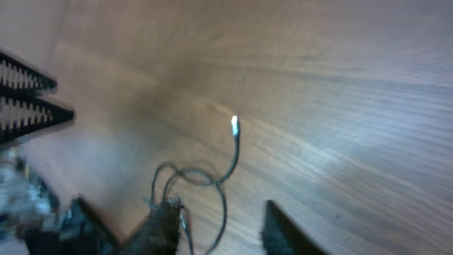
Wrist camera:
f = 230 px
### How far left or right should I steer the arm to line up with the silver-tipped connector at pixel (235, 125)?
Approximately 1.7cm to the right.

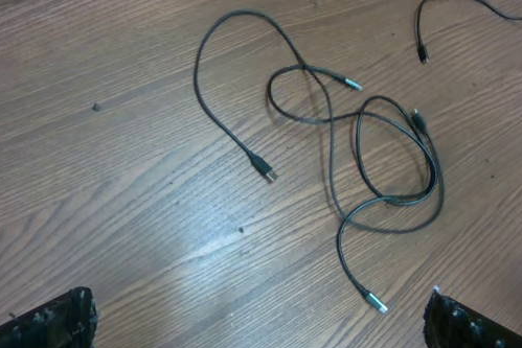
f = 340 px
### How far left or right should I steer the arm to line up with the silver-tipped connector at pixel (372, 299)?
Approximately 13.6cm to the right.

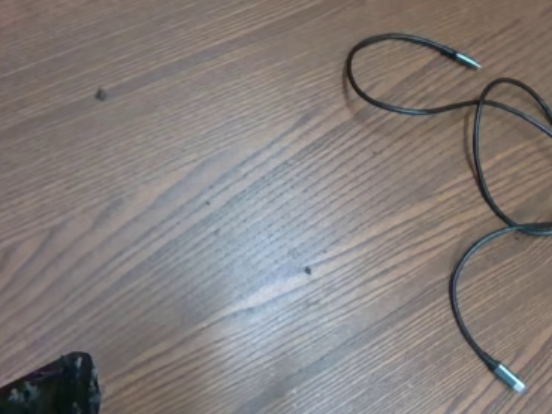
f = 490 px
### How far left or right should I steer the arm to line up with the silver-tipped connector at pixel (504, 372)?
Approximately 14.5cm to the right.

